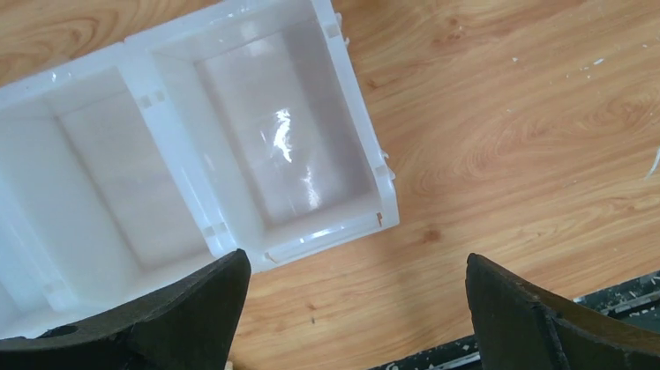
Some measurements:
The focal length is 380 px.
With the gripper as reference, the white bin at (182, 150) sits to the left.
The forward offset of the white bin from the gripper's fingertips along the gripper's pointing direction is 10.0 centimeters.
